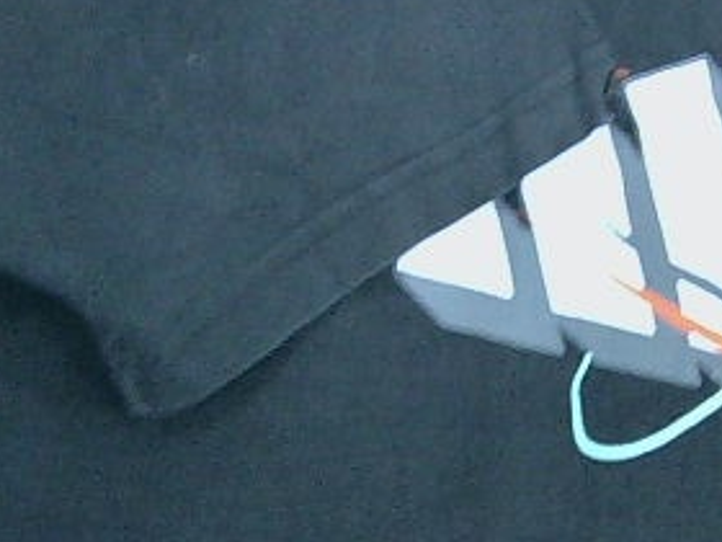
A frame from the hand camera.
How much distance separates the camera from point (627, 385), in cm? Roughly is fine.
Maybe 35 cm.
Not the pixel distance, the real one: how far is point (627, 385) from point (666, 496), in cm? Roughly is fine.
I get 4 cm.
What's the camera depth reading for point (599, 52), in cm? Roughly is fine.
It's 36 cm away.
